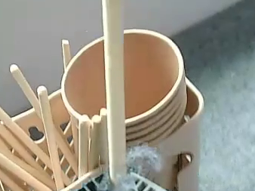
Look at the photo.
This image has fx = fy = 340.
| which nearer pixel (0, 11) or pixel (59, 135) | Pixel (59, 135) |
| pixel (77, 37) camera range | 44.8 cm |
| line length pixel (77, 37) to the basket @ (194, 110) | 27.3 cm |
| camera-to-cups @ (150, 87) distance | 24.9 cm |
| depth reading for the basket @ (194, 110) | 21.2 cm |
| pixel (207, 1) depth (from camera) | 52.9 cm |
